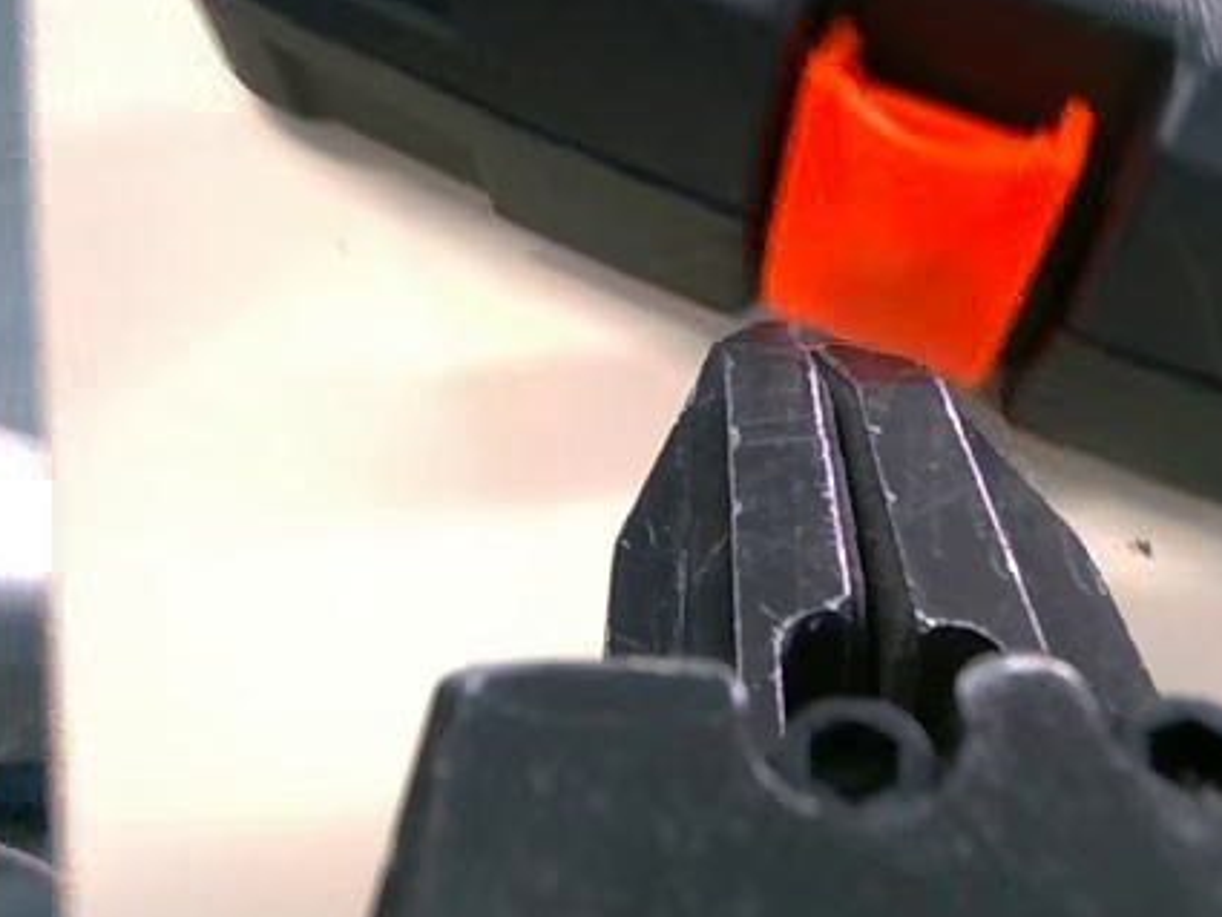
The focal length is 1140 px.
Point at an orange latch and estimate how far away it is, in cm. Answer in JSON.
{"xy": [918, 211], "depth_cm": 11.8}
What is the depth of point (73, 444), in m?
0.143
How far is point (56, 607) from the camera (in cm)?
13.2
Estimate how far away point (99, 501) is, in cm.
13.8
